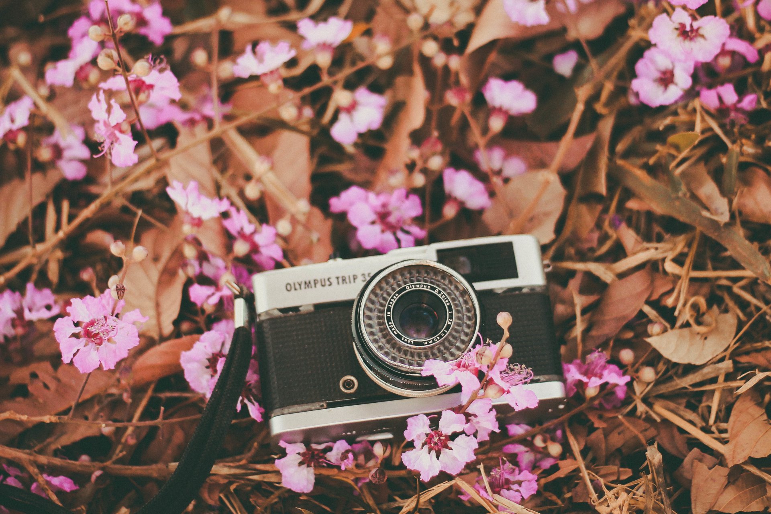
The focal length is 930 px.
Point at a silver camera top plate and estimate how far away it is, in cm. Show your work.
Pixel: (361, 271)
Edge pixels: (254, 290), (539, 253)
Apparent size = sqrt((539 - 254)**2 + (290 - 253)**2) = 287 px
Real size ~ 11.7 cm
Depth = focal length * real size / apparent size = 930 * 11.7 / 287 = 37.9 cm
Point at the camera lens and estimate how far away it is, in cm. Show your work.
Pixel: (413, 324)
Edge pixels: (377, 381), (448, 267)
Apparent size = sqrt((448 - 377)**2 + (381 - 267)**2) = 134 px
Real size ~ 5.3 cm
Depth = focal length * real size / apparent size = 930 * 5.3 / 134 = 36.8 cm
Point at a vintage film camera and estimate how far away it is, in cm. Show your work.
Pixel: (392, 334)
Edge pixels: (260, 367), (547, 297)
Apparent size = sqrt((547 - 260)**2 + (367 - 297)**2) = 295 px
Real size ~ 12.0 cm
Depth = focal length * real size / apparent size = 930 * 12.0 / 295 = 37.8 cm
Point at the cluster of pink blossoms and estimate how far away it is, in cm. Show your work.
Pixel: (327, 458)
Edge pixels: (276, 467), (389, 453)
Apparent size = sqrt((389 - 276)**2 + (467 - 453)**2) = 114 px
Real size ~ 4.8 cm
Depth = focal length * real size / apparent size = 930 * 4.8 / 114 = 39.2 cm
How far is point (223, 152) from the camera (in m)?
0.455
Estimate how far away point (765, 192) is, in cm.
40.6
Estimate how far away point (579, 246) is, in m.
0.434
